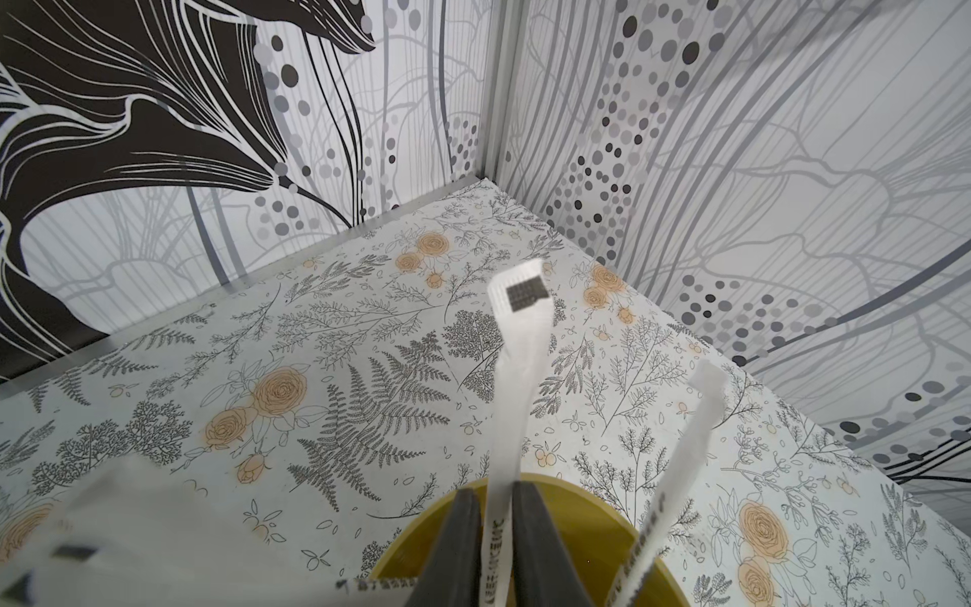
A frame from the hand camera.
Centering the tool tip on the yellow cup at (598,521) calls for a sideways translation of 1.5 inches right.
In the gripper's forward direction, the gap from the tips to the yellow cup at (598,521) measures 0.6 inches.
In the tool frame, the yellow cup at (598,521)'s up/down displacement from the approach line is 1.2 inches down.
